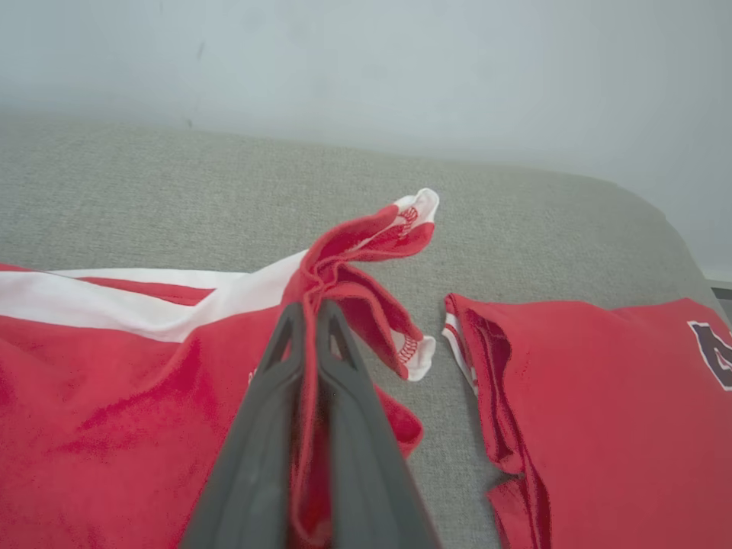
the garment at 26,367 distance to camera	0.148 metres
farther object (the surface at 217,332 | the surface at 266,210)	the surface at 266,210
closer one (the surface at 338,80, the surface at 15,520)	the surface at 15,520
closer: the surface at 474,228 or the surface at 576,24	the surface at 474,228
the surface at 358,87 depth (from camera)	0.437 metres
